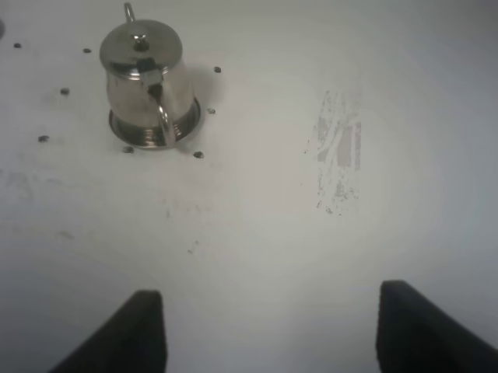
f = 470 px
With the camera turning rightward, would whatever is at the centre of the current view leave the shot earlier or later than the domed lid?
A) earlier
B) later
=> B
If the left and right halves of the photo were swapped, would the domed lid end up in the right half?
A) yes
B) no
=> A
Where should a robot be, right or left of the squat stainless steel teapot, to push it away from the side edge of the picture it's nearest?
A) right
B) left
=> B
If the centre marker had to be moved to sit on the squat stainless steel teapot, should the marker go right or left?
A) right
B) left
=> B
